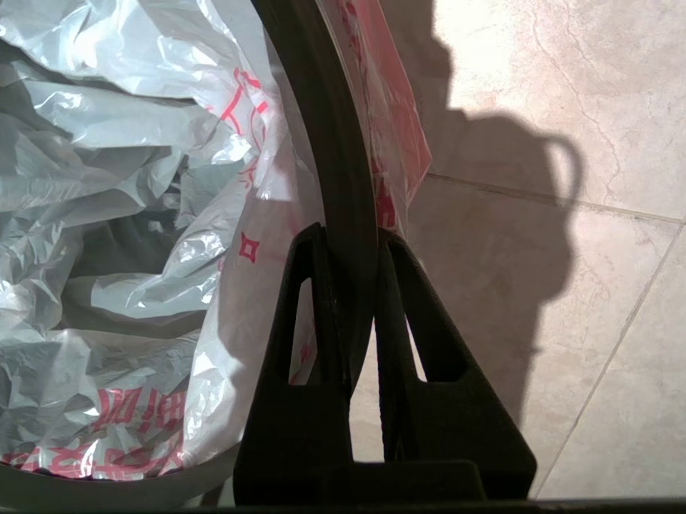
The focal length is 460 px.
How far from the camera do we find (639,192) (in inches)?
14.83

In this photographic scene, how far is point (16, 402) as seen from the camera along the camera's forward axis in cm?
18.6

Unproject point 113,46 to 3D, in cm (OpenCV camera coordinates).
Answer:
(-10.0, -9.2, 19.3)

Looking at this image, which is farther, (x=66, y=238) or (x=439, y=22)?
(x=439, y=22)

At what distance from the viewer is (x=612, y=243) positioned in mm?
398

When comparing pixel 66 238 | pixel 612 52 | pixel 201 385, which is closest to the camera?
pixel 201 385

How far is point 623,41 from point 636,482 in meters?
0.442

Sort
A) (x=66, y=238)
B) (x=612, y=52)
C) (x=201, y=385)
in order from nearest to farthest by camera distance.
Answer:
(x=201, y=385) → (x=66, y=238) → (x=612, y=52)

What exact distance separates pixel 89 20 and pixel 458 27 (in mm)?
251

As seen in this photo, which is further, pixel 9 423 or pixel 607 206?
pixel 607 206

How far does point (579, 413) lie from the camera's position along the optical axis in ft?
1.568

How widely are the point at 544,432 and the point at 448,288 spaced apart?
0.199 metres

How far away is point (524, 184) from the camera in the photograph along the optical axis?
15.19 inches

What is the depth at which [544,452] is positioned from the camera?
19.84 inches

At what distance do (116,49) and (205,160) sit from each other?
0.069 meters

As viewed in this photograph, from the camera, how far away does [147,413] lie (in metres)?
0.183

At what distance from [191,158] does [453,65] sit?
0.215 m

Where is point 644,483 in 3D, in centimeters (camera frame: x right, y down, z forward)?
(31.8, 24.0, 50.3)

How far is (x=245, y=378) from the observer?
0.158 metres

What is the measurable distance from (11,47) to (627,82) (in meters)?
0.383

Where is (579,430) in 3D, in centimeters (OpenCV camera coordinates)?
(24.2, 17.8, 48.5)

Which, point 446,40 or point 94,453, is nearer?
point 94,453

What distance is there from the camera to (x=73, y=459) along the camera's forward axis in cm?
16.9
